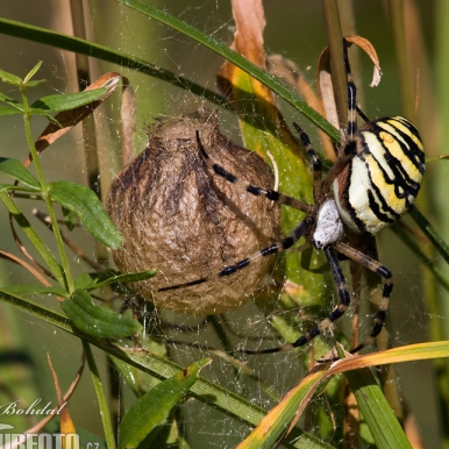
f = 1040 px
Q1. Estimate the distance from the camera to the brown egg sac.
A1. 120 mm.

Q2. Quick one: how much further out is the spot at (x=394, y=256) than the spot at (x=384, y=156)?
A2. 37 mm.

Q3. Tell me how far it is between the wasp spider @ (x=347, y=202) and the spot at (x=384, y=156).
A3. 8 mm.

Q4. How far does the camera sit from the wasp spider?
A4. 137 mm.

